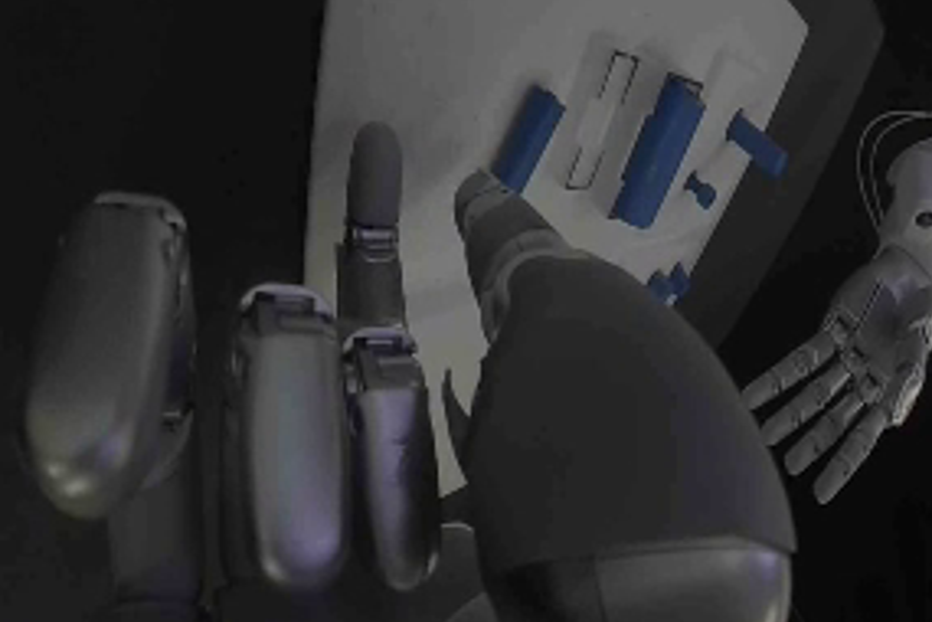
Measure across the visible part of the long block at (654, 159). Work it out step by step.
Real size ≈ 6.5 cm
Opposite edges: (626, 220), (690, 84)
Size in the image = √((690 − 626)² + (220 − 84)²) = 150 px
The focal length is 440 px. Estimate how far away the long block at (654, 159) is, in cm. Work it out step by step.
Distance from the camera = focal length × real size / size in the image = 440 × 6.5 / 150 = 19.1 cm
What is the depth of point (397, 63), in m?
0.139
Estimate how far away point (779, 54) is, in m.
0.277
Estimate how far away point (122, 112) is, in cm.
10.1
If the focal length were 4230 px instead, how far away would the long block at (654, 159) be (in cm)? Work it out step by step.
Distance from the camera = focal length × real size / size in the image = 4230 × 6.5 / 150 = 183.3 cm
